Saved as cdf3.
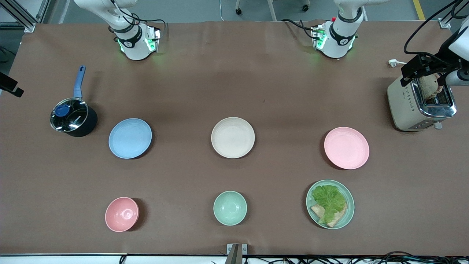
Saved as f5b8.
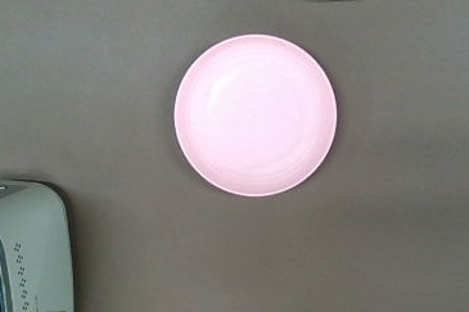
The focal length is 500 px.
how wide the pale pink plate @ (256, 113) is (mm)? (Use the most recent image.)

204

